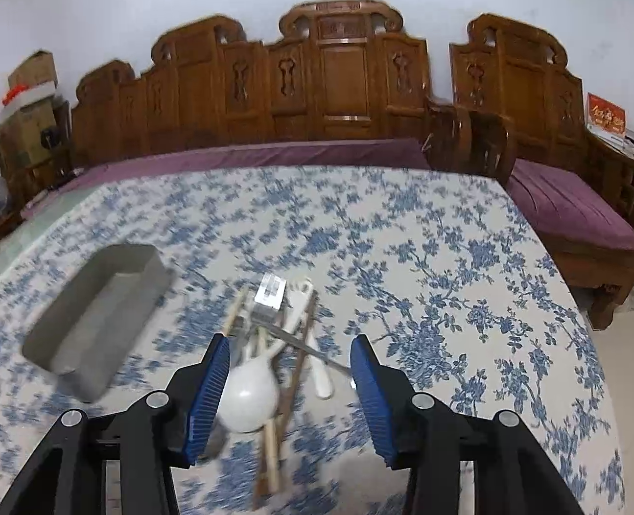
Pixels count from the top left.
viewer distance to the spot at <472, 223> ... 44 cm.
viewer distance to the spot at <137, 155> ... 140 cm.
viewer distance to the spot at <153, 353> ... 27 cm.
